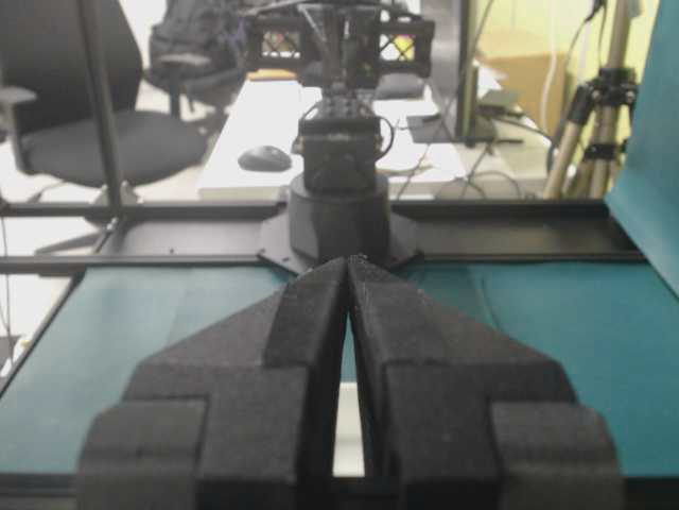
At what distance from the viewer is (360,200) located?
734mm

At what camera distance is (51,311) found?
711 mm

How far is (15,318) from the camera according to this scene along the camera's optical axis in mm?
736

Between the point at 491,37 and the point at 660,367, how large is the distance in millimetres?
2262

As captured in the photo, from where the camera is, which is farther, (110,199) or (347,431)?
(110,199)

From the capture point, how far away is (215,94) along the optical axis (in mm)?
2877

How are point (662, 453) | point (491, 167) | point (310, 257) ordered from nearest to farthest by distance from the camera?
1. point (662, 453)
2. point (310, 257)
3. point (491, 167)

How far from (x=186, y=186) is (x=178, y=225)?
0.949 meters

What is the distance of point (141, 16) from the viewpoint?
2.872 metres

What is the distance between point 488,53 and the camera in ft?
7.961

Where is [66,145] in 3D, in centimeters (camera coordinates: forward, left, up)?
(187.4, 73.1, 32.5)

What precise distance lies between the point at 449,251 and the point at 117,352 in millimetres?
402

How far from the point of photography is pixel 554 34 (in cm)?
252.3

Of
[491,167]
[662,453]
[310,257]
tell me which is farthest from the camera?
[491,167]

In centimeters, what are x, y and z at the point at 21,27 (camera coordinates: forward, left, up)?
(187.4, 85.4, 64.7)

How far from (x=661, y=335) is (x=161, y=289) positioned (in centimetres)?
51.7

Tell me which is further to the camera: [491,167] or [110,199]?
[491,167]

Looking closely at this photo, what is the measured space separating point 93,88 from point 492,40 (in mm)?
2065

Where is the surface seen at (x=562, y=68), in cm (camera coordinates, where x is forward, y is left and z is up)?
(245.2, -81.0, 69.8)

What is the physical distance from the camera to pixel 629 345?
26.15 inches

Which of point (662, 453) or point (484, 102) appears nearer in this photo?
point (662, 453)

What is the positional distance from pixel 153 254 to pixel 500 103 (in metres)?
0.884

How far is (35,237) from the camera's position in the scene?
931 millimetres
